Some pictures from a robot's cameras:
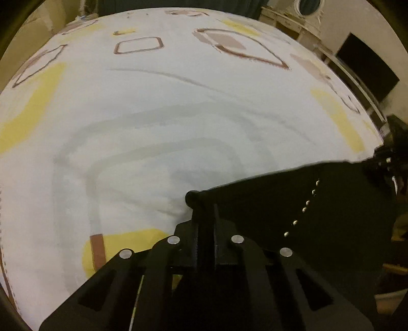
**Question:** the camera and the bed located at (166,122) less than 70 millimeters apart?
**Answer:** No.

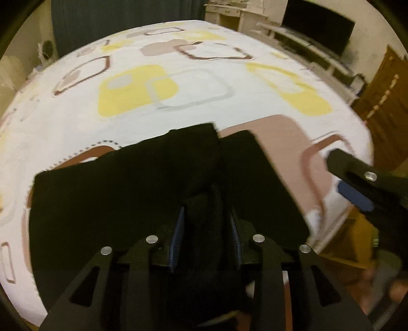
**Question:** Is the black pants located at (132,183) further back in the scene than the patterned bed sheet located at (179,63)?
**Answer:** No.

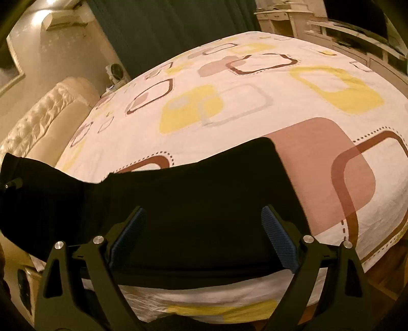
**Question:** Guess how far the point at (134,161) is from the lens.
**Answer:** 352 millimeters.

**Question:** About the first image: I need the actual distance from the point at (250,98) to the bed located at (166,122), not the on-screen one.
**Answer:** 129 millimeters.

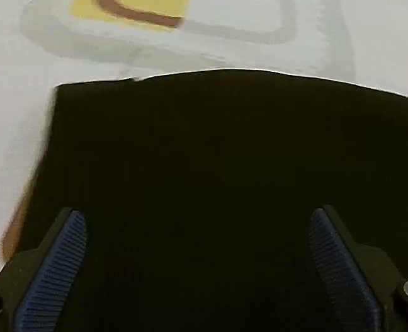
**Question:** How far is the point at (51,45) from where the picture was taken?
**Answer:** 228 millimeters.

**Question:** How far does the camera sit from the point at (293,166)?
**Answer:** 191 millimeters.

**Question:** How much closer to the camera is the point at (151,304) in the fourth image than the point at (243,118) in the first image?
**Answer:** 31 millimeters.

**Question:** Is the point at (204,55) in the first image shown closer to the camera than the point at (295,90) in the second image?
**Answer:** Yes.

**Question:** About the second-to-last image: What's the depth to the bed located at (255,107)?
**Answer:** 303 millimeters.

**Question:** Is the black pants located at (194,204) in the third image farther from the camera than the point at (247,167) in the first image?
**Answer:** Yes.

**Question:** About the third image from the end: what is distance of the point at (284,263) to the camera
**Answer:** 57 millimeters.

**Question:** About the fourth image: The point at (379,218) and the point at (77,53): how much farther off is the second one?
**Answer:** 42 millimeters.

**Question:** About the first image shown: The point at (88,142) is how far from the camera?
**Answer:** 128 millimeters.

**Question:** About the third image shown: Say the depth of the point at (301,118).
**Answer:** 237 millimeters.

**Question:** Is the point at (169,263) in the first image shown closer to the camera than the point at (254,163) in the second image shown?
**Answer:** Yes.

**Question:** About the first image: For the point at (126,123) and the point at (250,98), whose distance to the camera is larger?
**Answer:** The point at (250,98).

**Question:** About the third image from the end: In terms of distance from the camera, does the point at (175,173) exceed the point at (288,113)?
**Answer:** No.

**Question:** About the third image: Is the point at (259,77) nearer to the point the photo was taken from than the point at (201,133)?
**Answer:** No.

